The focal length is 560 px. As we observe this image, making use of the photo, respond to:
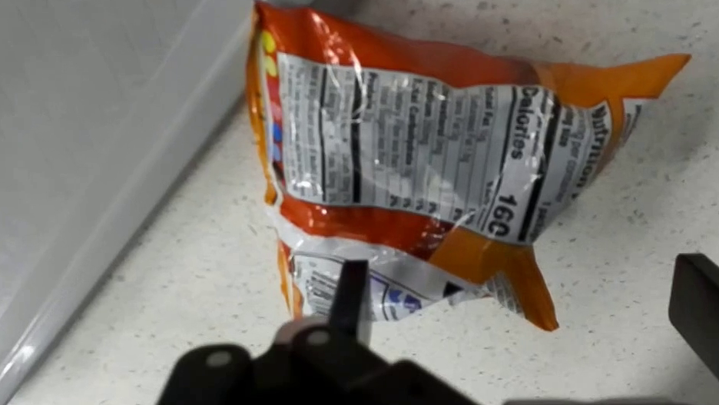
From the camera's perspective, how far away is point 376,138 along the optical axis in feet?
0.482

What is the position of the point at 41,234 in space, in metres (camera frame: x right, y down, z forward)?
(-0.115, 0.012, 0.217)

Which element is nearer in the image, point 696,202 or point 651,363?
point 696,202

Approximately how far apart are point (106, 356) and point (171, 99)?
160 millimetres

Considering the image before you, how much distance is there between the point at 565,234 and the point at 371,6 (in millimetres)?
128

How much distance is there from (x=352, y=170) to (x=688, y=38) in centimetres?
11.8

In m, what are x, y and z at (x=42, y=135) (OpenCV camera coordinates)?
(-0.099, -0.021, 0.189)

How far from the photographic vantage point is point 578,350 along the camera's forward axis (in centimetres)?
29.1

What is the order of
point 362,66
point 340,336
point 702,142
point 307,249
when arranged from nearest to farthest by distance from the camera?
1. point 340,336
2. point 362,66
3. point 307,249
4. point 702,142

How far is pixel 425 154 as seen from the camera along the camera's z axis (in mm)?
147

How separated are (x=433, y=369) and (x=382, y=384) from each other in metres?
0.217

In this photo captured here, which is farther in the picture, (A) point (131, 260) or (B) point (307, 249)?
(A) point (131, 260)

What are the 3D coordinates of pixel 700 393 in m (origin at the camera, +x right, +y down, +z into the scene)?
(0.213, 0.120, 0.329)

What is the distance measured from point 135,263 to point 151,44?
101mm

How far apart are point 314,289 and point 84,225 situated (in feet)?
0.278

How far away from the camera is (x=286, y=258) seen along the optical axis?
0.192m

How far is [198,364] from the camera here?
107 mm

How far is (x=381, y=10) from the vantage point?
166 millimetres

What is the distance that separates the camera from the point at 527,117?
5.51 inches

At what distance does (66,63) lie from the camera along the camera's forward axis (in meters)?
0.173

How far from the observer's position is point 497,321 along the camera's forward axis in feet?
0.887

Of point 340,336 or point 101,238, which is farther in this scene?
point 101,238

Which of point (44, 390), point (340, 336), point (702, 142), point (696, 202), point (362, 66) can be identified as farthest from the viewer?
point (44, 390)
